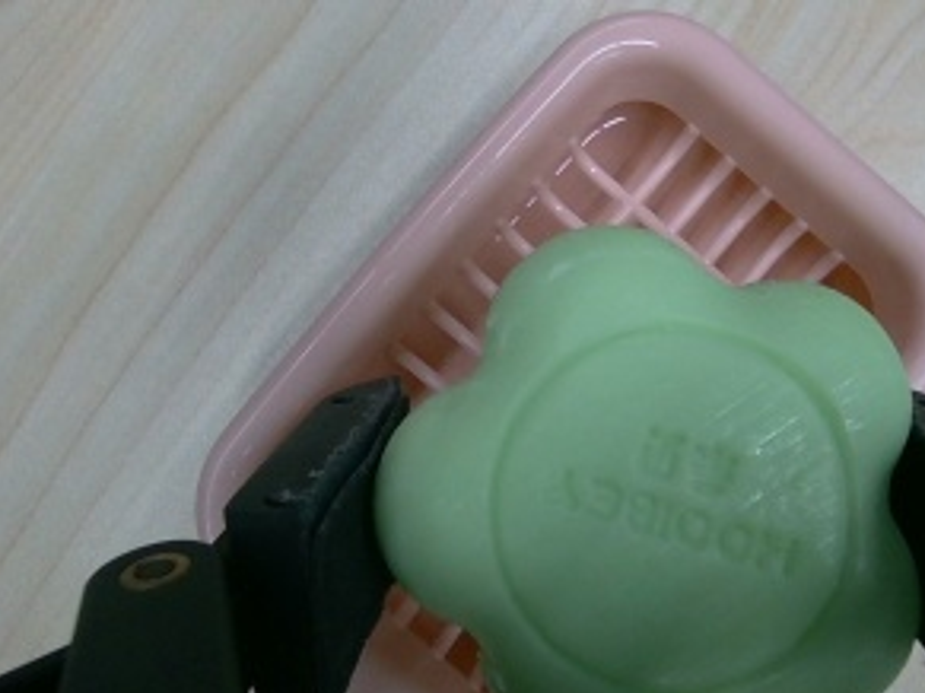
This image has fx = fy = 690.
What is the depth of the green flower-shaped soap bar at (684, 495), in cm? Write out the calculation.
True size ~ 5.7 cm
Endpoints: (379, 495), (885, 495)
Size in the image = 885 - 379 = 506 px
Depth = focal length * true size / size in the image = 690 * 5.7 / 506 = 7.8 cm
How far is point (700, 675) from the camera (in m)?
0.074
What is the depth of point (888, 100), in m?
0.151
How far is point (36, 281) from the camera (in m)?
0.144
